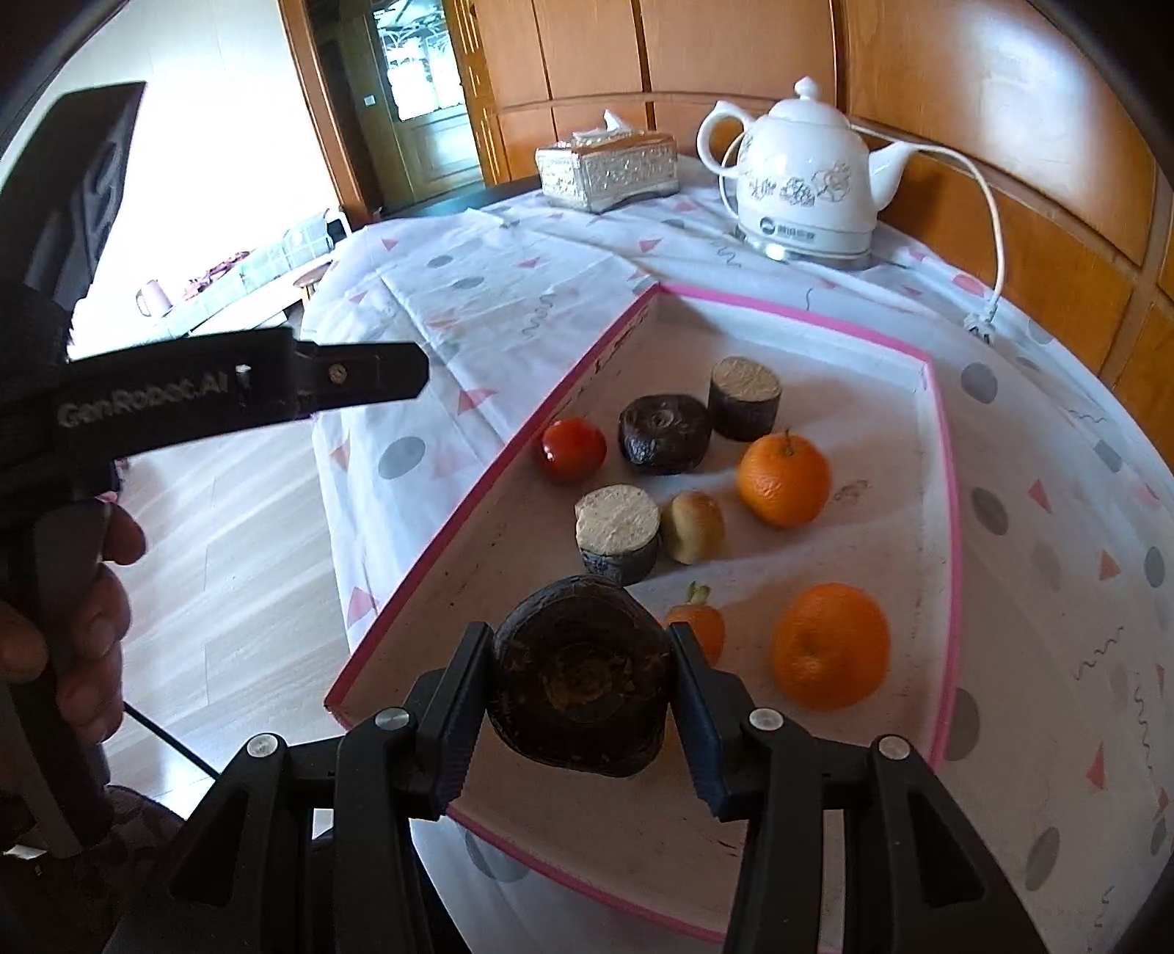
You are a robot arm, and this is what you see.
**Question:** How far should the jaws open to grab the red tomato seen at (574, 449)?
[a] 91 mm
[b] 28 mm
[c] 16 mm
[d] 51 mm
**Answer:** [b]

**Question:** Depth to the pink-rimmed tray seen at (946, 514), please.
[a] 141 mm
[b] 259 mm
**Answer:** [a]

**Question:** Out of the dark brown round fruit seen at (580, 679) and the small pale fruit seen at (693, 526), which is closer in?
[a] the dark brown round fruit
[b] the small pale fruit
**Answer:** [a]

